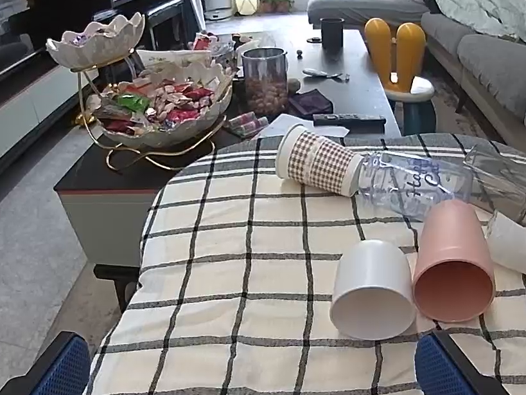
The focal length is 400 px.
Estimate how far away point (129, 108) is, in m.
0.72
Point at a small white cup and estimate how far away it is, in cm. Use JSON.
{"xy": [514, 241], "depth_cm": 32.4}
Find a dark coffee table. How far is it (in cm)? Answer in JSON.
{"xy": [128, 178], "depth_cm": 72.0}
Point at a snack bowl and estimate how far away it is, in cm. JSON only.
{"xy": [160, 107], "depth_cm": 73.0}
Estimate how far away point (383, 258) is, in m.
0.30
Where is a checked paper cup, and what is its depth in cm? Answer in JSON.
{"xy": [317, 168], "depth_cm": 44.4}
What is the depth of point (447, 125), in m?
1.61
